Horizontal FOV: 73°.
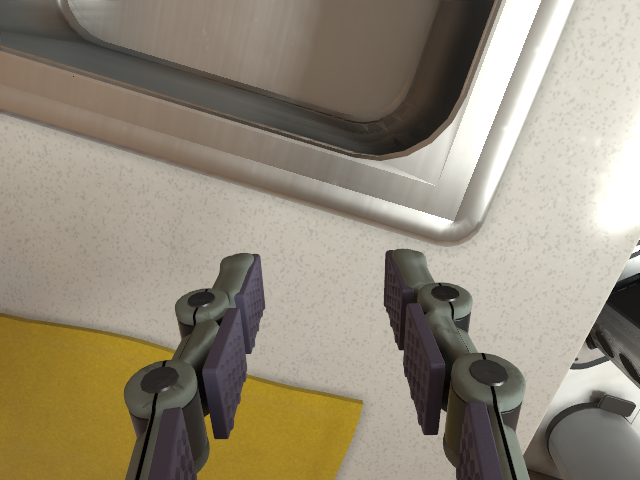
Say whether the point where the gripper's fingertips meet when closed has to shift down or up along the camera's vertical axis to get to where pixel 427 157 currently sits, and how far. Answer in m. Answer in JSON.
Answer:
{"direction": "up", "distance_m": 0.069}

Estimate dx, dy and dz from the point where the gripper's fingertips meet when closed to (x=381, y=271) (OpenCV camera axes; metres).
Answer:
(0.038, -0.001, 0.136)

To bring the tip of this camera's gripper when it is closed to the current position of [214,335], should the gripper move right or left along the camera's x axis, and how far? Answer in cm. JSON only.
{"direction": "left", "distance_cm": 2.8}

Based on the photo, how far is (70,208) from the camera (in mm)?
281

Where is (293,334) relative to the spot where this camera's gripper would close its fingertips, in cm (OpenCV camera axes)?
(-1.9, 4.3, 15.4)

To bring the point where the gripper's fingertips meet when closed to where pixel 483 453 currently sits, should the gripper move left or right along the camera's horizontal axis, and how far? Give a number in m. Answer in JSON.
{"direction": "right", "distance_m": 0.027}

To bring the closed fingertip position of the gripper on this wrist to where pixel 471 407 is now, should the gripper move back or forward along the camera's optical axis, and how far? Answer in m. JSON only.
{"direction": "back", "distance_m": 0.054}

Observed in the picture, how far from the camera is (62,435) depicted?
330mm

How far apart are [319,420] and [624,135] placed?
26.1cm

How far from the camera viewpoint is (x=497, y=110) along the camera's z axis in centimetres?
23.9

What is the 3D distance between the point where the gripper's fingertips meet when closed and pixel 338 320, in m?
0.152

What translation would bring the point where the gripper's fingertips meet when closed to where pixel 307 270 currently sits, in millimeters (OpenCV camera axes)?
(-9, -2, 140)

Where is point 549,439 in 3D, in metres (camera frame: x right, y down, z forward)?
(0.699, 0.608, 1.307)

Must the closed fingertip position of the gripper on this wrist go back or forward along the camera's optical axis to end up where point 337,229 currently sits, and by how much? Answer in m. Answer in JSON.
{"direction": "forward", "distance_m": 0.131}

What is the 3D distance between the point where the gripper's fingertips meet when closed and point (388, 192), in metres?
0.135

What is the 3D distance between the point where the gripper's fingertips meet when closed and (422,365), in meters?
0.046

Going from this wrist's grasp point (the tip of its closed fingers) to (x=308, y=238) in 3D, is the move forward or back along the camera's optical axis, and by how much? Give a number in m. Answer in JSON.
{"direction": "forward", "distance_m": 0.134}

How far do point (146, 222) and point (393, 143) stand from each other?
17.0cm

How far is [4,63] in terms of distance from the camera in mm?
256

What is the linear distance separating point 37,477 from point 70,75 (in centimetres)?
31.2
